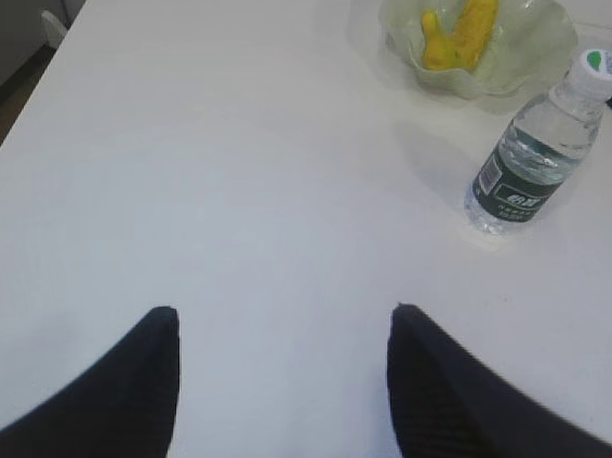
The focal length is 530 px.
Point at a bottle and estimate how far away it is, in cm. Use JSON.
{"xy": [546, 140], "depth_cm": 39.0}
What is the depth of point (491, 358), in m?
0.414
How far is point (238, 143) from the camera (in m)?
0.513
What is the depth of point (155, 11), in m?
0.613
